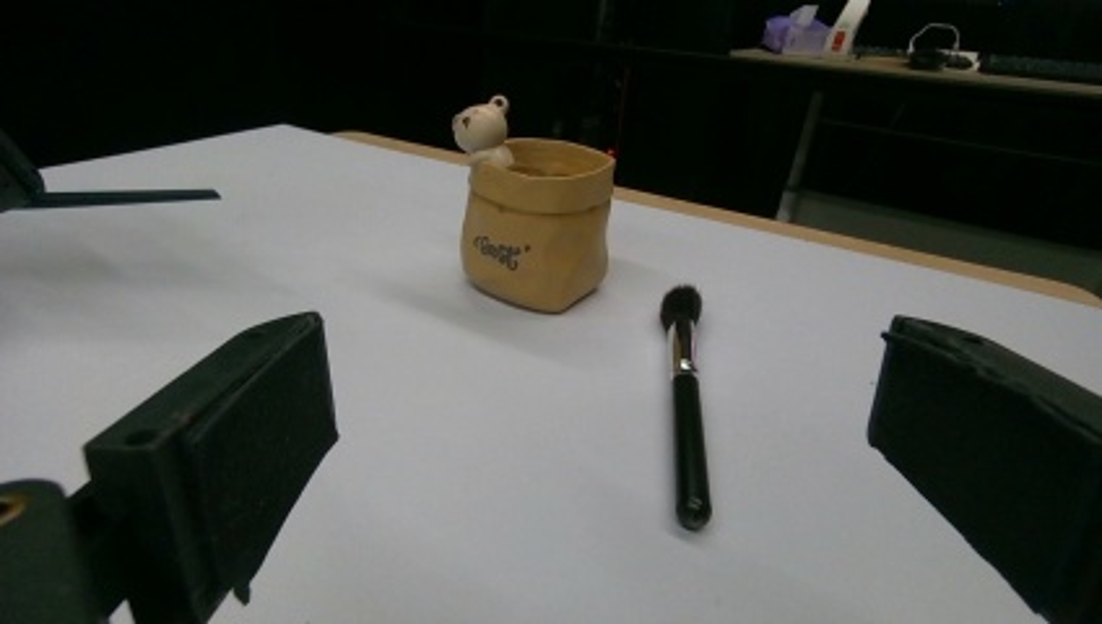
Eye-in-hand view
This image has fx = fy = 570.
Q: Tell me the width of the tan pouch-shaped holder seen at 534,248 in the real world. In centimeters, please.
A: approximately 7 centimeters
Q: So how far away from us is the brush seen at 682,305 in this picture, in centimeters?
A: approximately 29 centimeters
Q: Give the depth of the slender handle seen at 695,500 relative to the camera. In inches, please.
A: approximately 7 inches
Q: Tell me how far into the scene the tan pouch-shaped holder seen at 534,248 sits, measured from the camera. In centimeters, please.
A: approximately 29 centimeters
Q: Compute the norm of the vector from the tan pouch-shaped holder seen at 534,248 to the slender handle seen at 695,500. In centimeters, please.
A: approximately 15 centimeters
